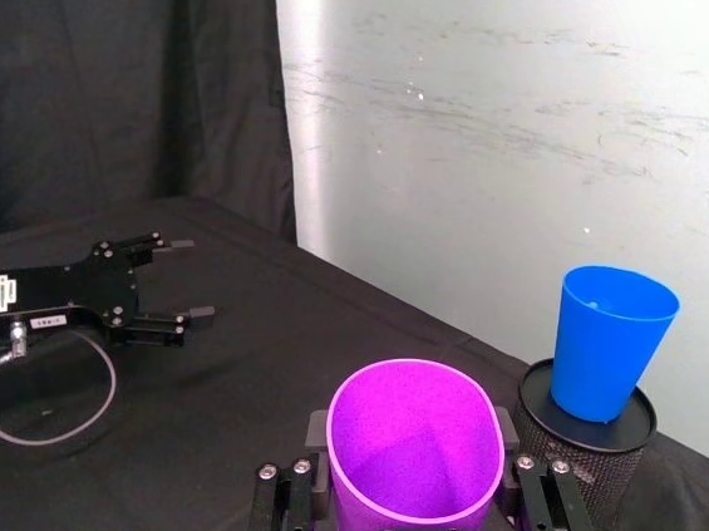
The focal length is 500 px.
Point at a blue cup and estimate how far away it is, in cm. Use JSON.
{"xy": [604, 372], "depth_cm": 27.9}
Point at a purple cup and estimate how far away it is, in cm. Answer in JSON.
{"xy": [414, 436], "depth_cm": 16.9}
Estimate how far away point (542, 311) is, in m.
0.81
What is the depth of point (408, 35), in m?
0.81
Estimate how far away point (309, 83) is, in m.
1.00
